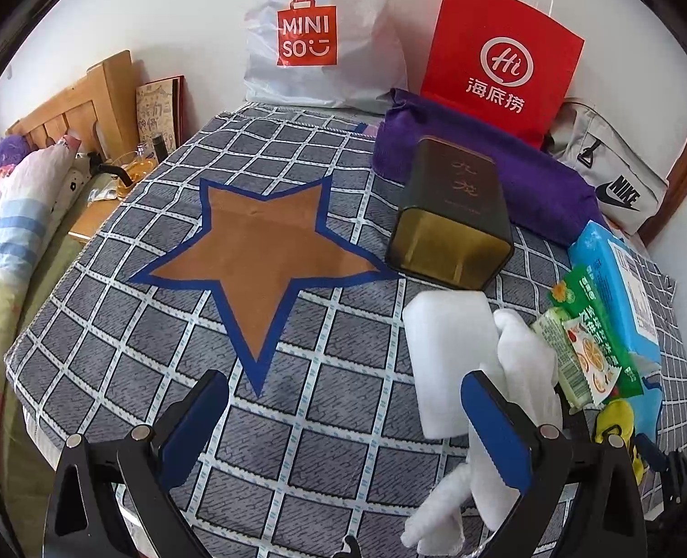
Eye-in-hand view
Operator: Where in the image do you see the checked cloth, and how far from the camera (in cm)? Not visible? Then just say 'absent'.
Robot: [123, 322], 14.8 cm
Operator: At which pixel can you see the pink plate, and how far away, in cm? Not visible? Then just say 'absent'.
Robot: absent
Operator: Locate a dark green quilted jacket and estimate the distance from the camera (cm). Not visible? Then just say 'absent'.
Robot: absent
